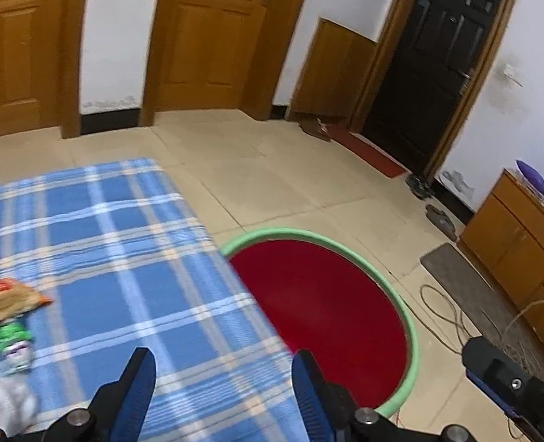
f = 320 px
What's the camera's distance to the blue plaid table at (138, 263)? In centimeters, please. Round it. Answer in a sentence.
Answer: The blue plaid table at (138, 263) appears at a camera distance of 26 centimetres.
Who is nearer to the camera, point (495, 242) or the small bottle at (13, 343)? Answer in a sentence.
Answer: In the depth comparison of point (495, 242) and the small bottle at (13, 343), the closer one is the small bottle at (13, 343).
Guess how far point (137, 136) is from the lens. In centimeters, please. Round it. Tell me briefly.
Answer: The camera sees point (137, 136) at a depth of 161 centimetres.
